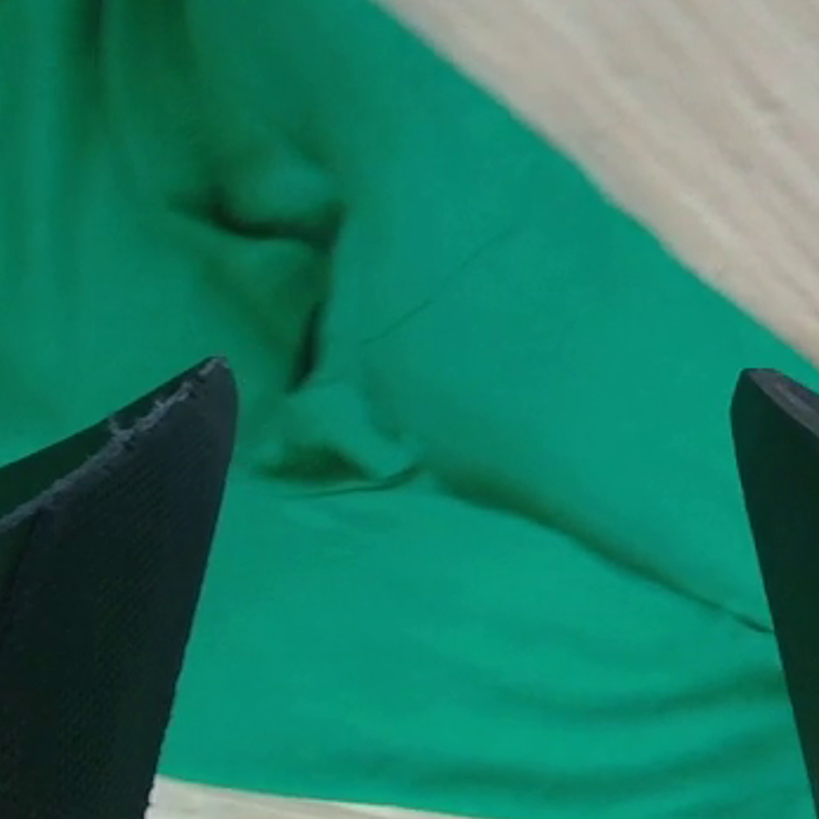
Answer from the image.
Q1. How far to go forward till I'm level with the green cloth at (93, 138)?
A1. 8.7 cm

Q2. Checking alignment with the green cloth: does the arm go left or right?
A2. left

